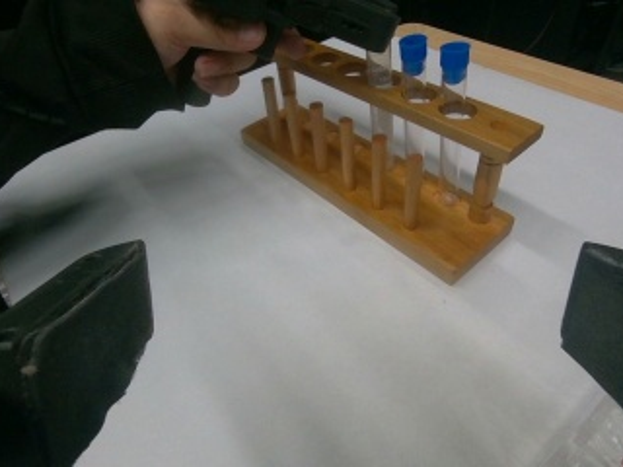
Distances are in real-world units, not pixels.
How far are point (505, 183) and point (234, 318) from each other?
0.230 m

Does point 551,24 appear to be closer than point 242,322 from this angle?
No

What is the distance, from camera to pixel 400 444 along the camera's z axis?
20.4 centimetres

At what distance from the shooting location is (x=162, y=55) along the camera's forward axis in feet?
0.886

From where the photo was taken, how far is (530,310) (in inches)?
9.83

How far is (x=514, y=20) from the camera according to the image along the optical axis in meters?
1.351

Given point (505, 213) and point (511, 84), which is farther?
point (511, 84)

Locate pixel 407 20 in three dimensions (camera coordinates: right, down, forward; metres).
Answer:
(0.337, -0.744, 1.468)

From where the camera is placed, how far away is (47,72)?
25.7cm

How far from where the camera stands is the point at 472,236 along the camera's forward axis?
275 millimetres

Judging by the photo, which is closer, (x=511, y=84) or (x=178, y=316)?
(x=178, y=316)

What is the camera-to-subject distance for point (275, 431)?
8.44 inches

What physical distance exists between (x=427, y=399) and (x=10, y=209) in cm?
37.5

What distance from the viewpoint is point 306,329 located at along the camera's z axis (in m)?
0.255

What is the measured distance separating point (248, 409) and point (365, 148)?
0.227 metres

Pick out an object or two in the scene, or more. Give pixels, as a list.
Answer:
- rack (388, 176)

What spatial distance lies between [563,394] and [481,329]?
5.0 centimetres

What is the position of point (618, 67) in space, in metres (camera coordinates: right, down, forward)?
(1.176, -0.638, 1.605)
